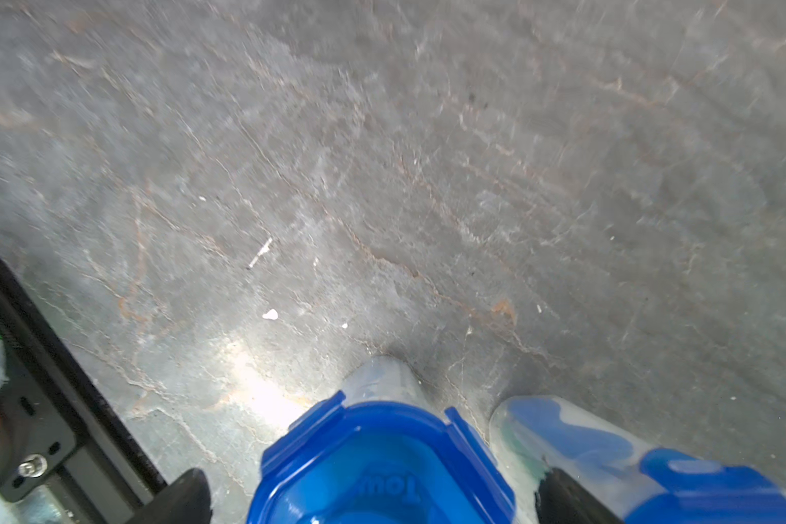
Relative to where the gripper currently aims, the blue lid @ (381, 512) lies 0.0 inches right and 0.7 inches down.
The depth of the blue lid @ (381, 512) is 4.2 inches.
